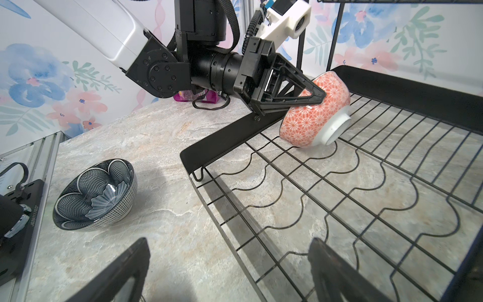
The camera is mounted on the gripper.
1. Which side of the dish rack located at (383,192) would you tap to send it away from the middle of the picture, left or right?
Left.
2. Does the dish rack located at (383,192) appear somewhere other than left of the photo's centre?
Yes.
